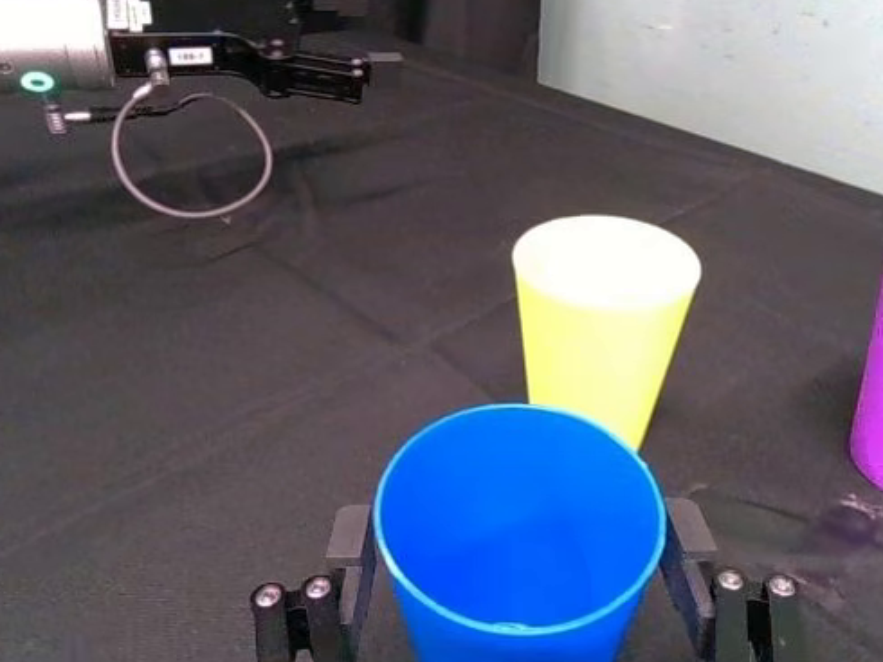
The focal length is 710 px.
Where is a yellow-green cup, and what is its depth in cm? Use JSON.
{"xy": [606, 284], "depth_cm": 27.4}
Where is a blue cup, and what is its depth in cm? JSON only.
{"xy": [519, 518], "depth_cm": 20.0}
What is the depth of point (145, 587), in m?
0.230
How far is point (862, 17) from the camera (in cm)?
68.5
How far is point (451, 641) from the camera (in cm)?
14.9
